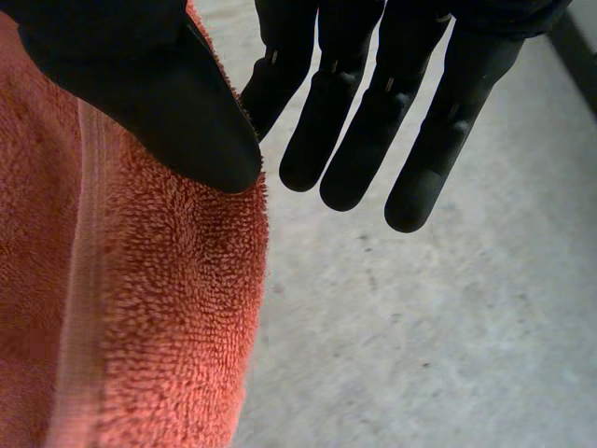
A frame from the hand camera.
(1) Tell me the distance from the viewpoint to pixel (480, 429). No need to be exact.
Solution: Along the camera's viewing axis, pixel (480, 429) is 65cm out.
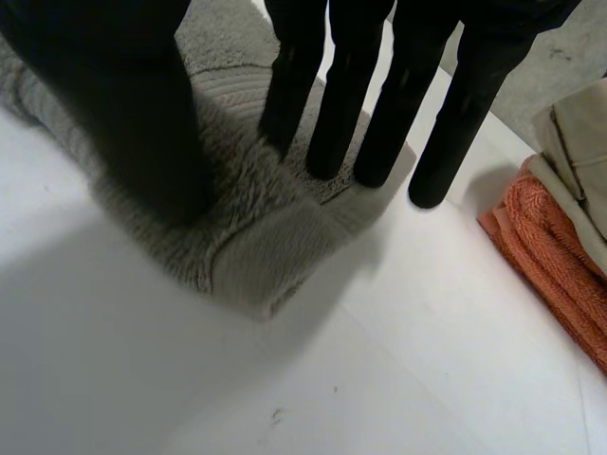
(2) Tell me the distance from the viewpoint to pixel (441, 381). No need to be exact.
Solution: Along the camera's viewing axis, pixel (441, 381) is 15cm out.
